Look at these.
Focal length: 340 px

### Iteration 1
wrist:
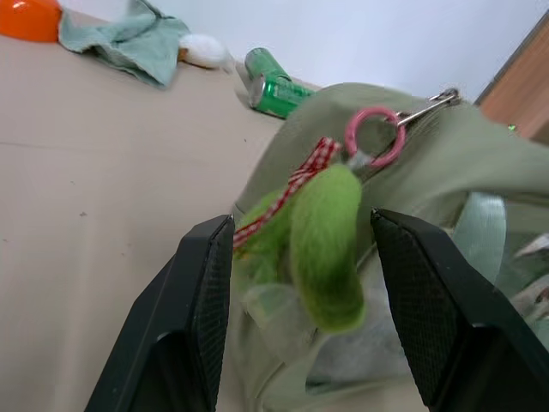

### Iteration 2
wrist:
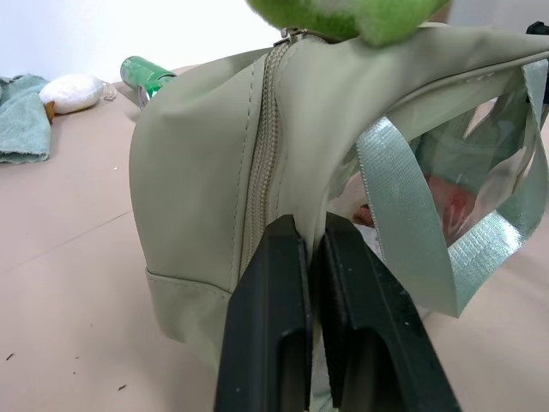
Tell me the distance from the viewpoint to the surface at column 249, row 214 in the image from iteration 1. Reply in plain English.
The surface at column 249, row 214 in the image from iteration 1 sits 132 millimetres from the camera.
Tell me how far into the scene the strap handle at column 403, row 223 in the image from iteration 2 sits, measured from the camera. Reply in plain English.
The range from the camera to the strap handle at column 403, row 223 in the image from iteration 2 is 108 millimetres.
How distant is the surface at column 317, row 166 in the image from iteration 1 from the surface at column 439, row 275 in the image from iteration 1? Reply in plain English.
The estimated distance from the surface at column 317, row 166 in the image from iteration 1 to the surface at column 439, row 275 in the image from iteration 1 is 65 millimetres.
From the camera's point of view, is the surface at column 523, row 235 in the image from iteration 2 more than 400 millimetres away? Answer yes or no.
No.
